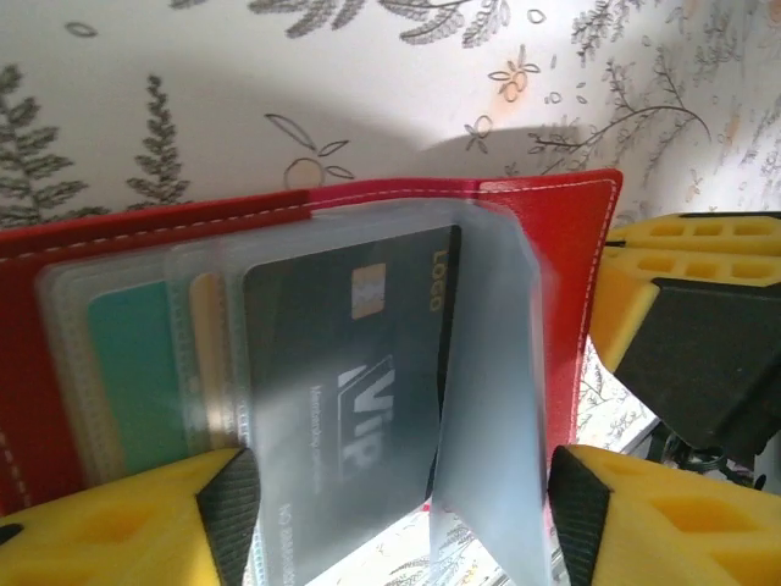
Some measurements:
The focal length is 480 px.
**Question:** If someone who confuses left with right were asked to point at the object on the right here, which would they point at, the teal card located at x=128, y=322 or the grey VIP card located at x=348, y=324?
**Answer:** The teal card.

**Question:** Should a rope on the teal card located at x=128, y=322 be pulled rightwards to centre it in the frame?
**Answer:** Yes.

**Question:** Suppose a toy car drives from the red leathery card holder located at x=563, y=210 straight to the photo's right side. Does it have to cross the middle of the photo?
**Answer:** No.

